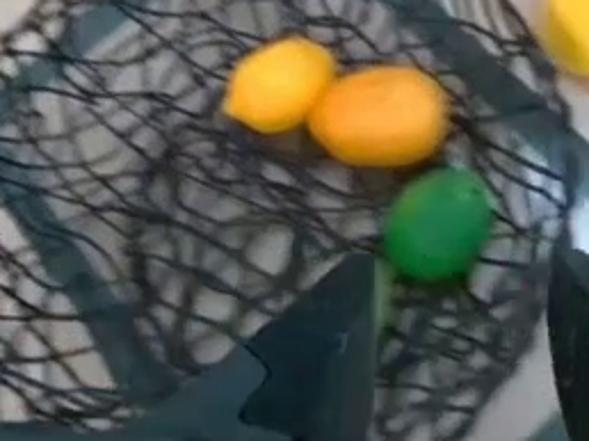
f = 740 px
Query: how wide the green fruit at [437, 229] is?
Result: Maybe 2.2 inches.
